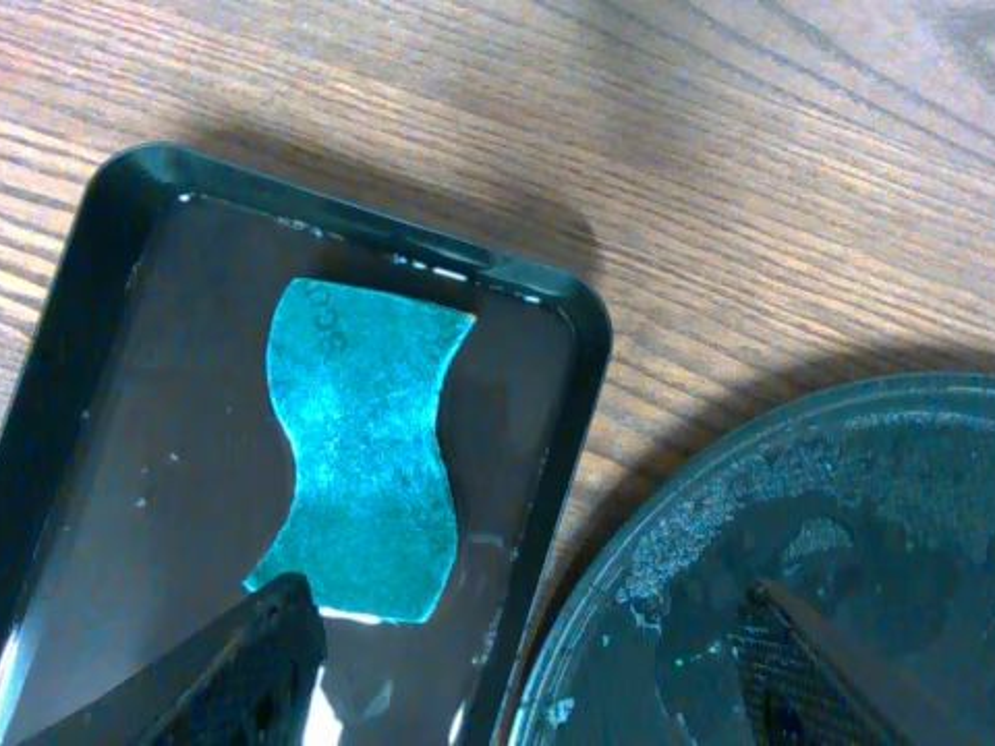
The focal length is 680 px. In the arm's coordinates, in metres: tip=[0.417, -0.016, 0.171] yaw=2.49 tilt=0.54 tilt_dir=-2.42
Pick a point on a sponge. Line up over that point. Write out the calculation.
Sponge: at (363, 342)
Spot straight below the gripper: (474, 490)
Offset right in the image ≈ -0.042 m
Offset up in the image ≈ 0.055 m
Image right, in the arm's axes = (cos(yaw), sin(yaw)) = (cos(2.49), sin(2.49)) = (-0.795, 0.606)
Image up, in the arm's axes = (-sin(yaw), cos(yaw)) = (-0.606, -0.795)
Move = offset right × image right + offset up × image up = -0.042 × (-0.795, 0.606) + 0.055 × (-0.606, -0.795) = (0.000, -0.069) m
New position = tip + move = (0.417, -0.016) + (0.000, -0.069) = (0.417, -0.085) m
Length of the move = √(0.000² + (-0.069)²) = 0.069 m
Already lined up (within 0.02 m)? 0.069 ≥ 0.02, so no
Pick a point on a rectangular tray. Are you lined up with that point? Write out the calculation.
Rectangular tray: at (137, 483)
Spot straight below the gripper: (474, 490)
Offset right in the image ≈ -0.129 m
Offset up in the image ≈ 0.003 m
Image right, in the arm's axes = (cos(yaw), sin(yaw)) = (cos(2.49), sin(2.49)) = (-0.795, 0.606)
Image up, in the arm's axes = (-sin(yaw), cos(yaw)) = (-0.606, -0.795)
Move = offset right × image right + offset up × image up = -0.129 × (-0.795, 0.606) + 0.003 × (-0.606, -0.795) = (0.101, -0.081) m
New position = tip + move = (0.417, -0.016) + (0.101, -0.081) = (0.518, -0.097) m
Length of the move = √(0.101² + (-0.081)²) = 0.129 m
Lined up (within 0.02 m)? 0.129 ≥ 0.02, so no
